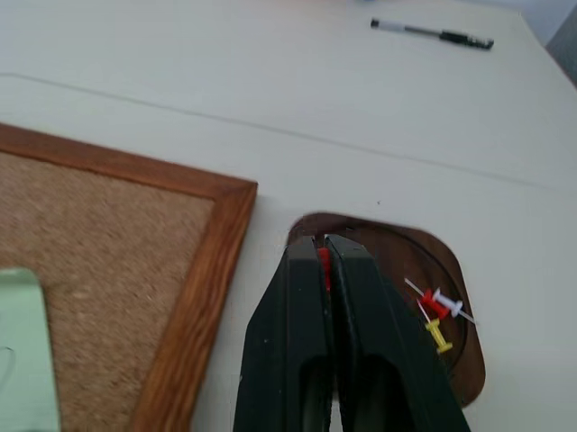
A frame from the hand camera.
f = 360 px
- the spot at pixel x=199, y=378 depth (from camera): 13 centimetres
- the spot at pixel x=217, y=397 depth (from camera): 14 centimetres
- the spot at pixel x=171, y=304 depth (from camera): 15 centimetres
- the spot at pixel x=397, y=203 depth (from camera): 22 centimetres
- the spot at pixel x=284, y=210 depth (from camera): 20 centimetres
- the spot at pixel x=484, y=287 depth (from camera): 19 centimetres
